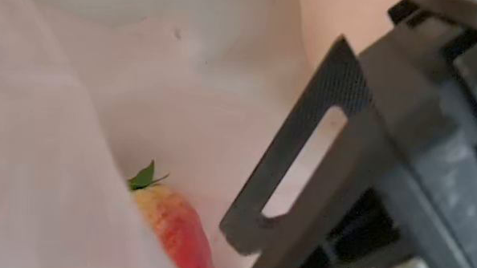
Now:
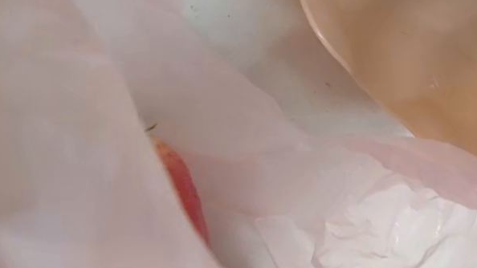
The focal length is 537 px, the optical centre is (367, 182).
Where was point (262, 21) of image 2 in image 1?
[267, 64]
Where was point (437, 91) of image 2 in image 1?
hidden
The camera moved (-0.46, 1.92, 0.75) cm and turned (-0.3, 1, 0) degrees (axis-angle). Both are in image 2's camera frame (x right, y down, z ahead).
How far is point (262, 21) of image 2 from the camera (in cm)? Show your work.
Match in image 1: (267, 64)
Lens distortion: small, but non-square pixels can throw off triangulation
Depth by eye: about 30.0 cm
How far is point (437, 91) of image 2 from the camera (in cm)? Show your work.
Match in image 1: hidden, so can't triangulate
Depth by eye: about 34.2 cm
